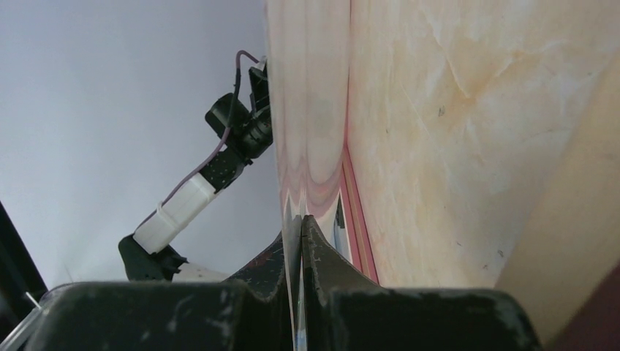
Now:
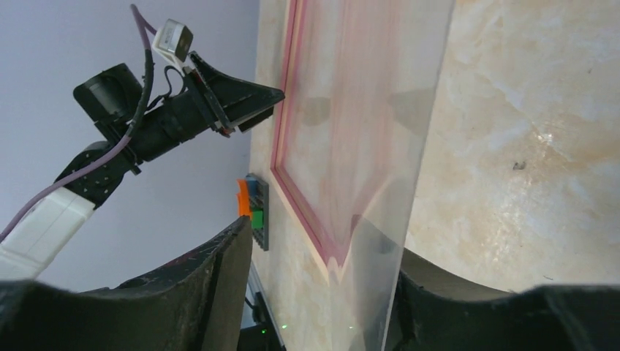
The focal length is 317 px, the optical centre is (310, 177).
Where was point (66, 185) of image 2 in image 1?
moved
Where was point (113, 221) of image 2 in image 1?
[230, 195]
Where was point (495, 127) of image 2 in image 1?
[429, 70]
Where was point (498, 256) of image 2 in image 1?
[433, 220]
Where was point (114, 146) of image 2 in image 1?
moved
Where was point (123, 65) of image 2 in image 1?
moved
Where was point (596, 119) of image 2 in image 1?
[479, 38]
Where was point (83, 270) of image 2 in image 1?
[211, 233]
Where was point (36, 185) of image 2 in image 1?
[177, 164]
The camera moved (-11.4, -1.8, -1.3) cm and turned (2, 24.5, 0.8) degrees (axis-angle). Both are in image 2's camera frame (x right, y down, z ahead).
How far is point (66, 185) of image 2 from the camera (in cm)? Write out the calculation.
In image 1: it moved, so can't triangulate
Depth by eye ~ 37.4 cm
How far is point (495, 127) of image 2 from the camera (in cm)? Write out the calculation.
In image 1: (429, 70)
Lens distortion: small
Corrected for the turn = (429, 70) rotated by (-2, -24.5, -0.8) degrees = (286, 88)
Parallax in x = 286 - 495 = -209 px
Pixels from centre = 286 - 310 = -24 px
Depth = (focal length * move right - pixels from centre * move ahead) / parallax = (317 * (-11.4) - (-24) * (-1.3)) / (-209) = (-3613.8 - 31.2) / (-209) = -3645 / (-209) = 17.4 cm
